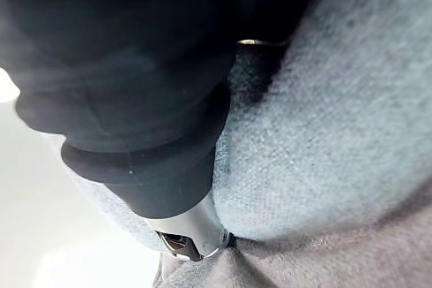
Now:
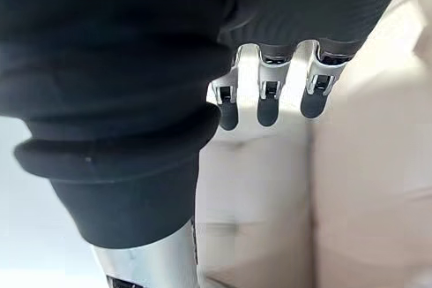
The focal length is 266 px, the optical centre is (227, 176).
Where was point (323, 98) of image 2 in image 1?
moved
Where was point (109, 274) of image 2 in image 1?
on the gripper
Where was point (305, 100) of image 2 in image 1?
moved
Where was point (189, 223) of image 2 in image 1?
on the gripper
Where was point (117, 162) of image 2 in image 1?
on the gripper
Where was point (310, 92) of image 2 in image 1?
moved
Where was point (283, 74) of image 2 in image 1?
moved
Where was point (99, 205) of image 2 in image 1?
on the gripper
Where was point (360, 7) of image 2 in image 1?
on the gripper
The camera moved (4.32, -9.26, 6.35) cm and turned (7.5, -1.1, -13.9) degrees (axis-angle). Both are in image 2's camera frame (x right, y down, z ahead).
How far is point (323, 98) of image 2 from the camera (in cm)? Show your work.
In image 1: it moved, so can't triangulate
Depth by eye ≈ 17.5 cm
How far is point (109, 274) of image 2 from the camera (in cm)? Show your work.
In image 1: it moves with the camera, so can't triangulate
Depth by eye ≈ 6.4 cm
